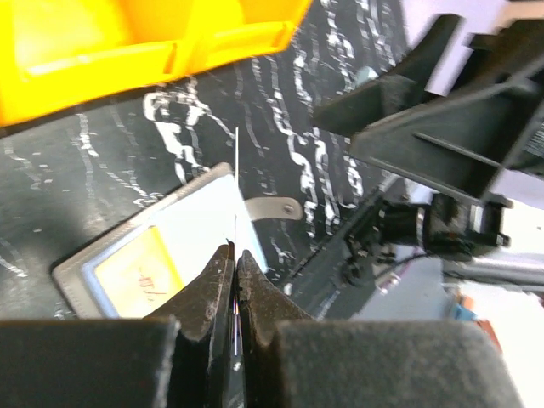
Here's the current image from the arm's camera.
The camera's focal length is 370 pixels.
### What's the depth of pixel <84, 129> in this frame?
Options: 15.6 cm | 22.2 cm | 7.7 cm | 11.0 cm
22.2 cm

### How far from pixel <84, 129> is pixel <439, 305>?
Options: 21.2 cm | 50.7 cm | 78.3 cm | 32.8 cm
78.3 cm

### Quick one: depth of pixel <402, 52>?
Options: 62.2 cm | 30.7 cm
62.2 cm

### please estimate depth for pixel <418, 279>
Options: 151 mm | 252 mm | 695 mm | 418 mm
695 mm

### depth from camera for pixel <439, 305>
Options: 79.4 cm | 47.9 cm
79.4 cm

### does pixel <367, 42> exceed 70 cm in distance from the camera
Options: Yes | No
No

